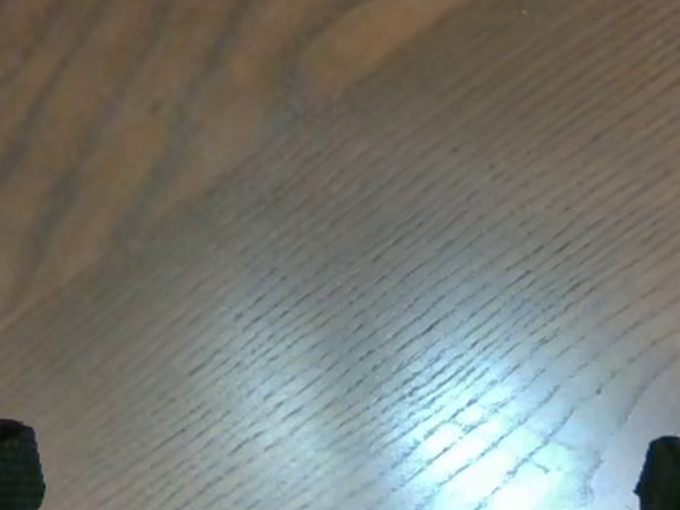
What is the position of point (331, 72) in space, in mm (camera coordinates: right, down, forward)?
(-3, -55, 193)

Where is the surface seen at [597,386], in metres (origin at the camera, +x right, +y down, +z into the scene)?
(0.089, 0.045, 0.222)

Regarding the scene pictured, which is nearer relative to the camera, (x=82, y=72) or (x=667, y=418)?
(x=82, y=72)

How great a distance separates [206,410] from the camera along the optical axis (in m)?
0.235

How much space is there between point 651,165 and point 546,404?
88mm

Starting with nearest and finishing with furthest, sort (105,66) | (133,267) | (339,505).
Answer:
1. (105,66)
2. (133,267)
3. (339,505)

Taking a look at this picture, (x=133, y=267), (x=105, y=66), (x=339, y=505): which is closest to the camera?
(x=105, y=66)

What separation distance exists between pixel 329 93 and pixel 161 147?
5.6 cm

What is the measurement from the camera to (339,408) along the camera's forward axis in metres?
0.231

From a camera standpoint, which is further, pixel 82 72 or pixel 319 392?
pixel 319 392

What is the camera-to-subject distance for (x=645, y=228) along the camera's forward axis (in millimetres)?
202

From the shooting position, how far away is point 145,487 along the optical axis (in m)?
0.249

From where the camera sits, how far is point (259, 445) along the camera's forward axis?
0.784ft

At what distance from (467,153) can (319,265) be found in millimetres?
60

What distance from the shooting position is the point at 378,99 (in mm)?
195

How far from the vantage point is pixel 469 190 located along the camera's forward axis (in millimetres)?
202

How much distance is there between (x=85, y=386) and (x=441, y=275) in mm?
136

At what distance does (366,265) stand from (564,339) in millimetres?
71

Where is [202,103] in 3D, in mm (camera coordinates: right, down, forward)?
(-43, -47, 198)

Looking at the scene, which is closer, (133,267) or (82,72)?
(82,72)

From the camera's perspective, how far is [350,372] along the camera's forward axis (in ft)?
0.742

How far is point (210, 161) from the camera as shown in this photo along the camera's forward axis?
0.204 m
